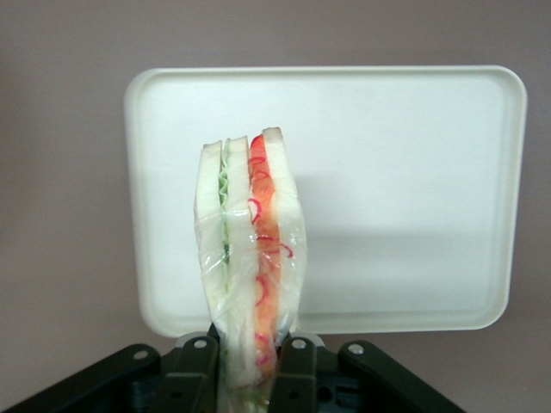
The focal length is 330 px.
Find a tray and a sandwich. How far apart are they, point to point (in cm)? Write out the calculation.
Tray: pixel (405, 172), depth ~ 33.3 cm
Sandwich: pixel (249, 249), depth ~ 13.8 cm
Difference in the image plane ~ 15.0 cm
Depth difference = 33.3 - 13.8 = 19.5 cm
Straight-line distance = sqrt(difference in the image plane**2 + depth difference**2) = sqrt(15.0**2 + 19.5**2) = 24.6 cm
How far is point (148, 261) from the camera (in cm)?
34.2
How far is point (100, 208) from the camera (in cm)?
33.6
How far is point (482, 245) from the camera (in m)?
0.345
